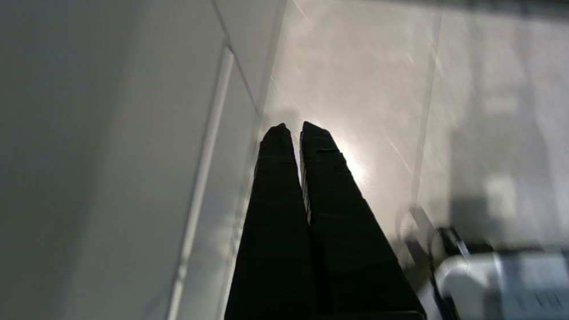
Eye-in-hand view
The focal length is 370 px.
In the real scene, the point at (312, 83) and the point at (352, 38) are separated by 0.145 m, point to point.
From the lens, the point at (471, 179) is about 0.856 m away.
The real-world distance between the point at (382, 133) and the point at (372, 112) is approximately 0.054 m.
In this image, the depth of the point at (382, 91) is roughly 0.883 m.
